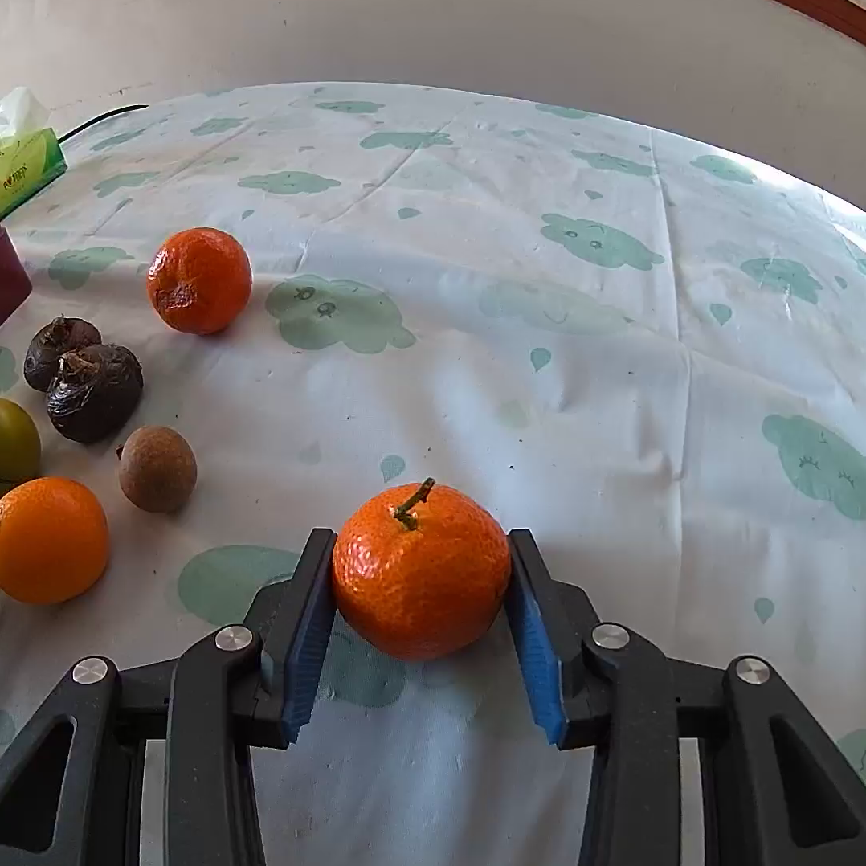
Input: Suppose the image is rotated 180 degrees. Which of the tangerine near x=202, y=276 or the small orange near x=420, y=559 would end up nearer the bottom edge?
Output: The tangerine
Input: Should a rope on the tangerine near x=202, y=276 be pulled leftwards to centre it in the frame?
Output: No
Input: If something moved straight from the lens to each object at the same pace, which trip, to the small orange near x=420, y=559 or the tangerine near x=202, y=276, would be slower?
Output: The tangerine
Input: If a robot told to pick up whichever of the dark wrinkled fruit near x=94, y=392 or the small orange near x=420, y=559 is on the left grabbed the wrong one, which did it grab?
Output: The small orange
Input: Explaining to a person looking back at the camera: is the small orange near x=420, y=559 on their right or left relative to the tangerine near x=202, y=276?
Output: Left
